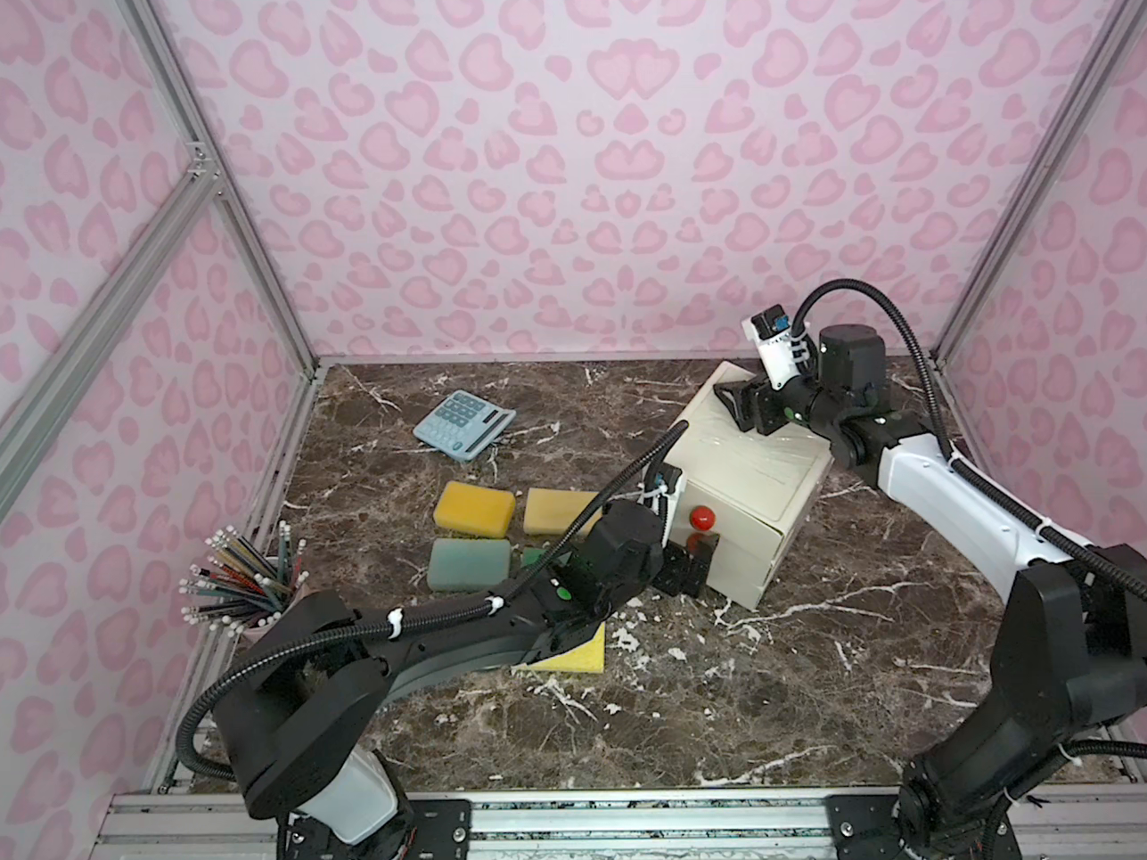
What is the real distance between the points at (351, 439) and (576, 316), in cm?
44.5
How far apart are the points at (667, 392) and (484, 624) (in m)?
0.71
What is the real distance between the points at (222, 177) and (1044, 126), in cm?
117.4
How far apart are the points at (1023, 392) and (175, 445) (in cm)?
127.6
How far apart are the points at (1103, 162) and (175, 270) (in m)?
1.27
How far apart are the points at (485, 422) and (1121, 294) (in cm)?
92.2
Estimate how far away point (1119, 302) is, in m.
0.89
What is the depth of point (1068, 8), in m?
0.83
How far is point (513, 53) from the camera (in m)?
0.88
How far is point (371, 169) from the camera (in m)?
0.99
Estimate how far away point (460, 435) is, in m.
1.10
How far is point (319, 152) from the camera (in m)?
0.97
